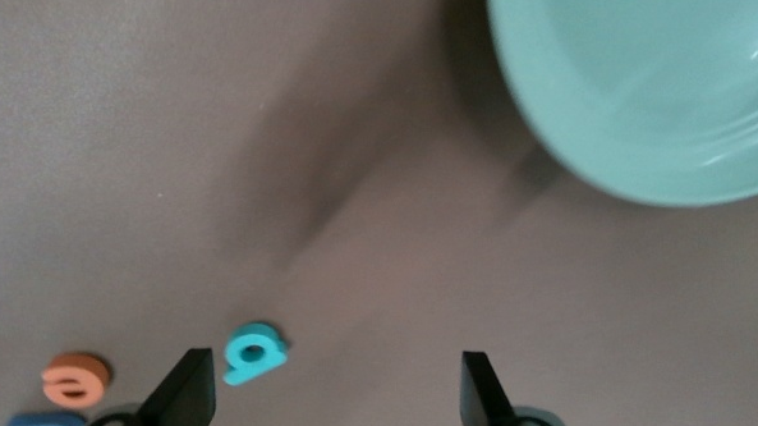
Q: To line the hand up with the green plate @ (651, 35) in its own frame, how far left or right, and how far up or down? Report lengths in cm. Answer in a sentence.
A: The sideways and vertical offset from the gripper's axis to the green plate @ (651, 35) is 11.7cm right and 11.5cm up.
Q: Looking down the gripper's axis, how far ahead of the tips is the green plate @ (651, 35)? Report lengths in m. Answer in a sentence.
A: Along the gripper's pointing direction, the green plate @ (651, 35) lies ahead of the fingertips by 0.036m.
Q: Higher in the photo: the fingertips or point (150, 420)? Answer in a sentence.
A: In the photo, the fingertips appear higher than point (150, 420).
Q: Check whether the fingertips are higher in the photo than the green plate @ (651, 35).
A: No.
